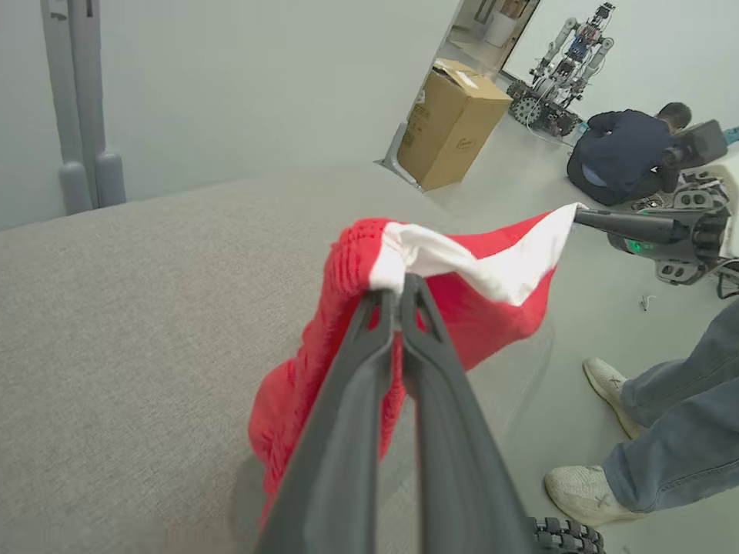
Input: From where this photo was taken, how far away is point (362, 19) (m)? Just the number.
Output: 0.80
Input: From where this photo was taken, how far away is point (481, 170) (m)? Just the number.
Output: 1.81
Input: From where this photo was taken, how far away is point (656, 51) (m)? Just the number.
Output: 2.34
Input: From where this photo was taken, how far away is point (647, 315) (m)? Just the number.
Output: 1.42
Input: From where this photo was taken, how far away is point (683, 331) (m)? Just the number.
Output: 1.44
Input: From where this photo was taken, how far away is point (72, 127) (m)? Just the number.
Output: 0.53
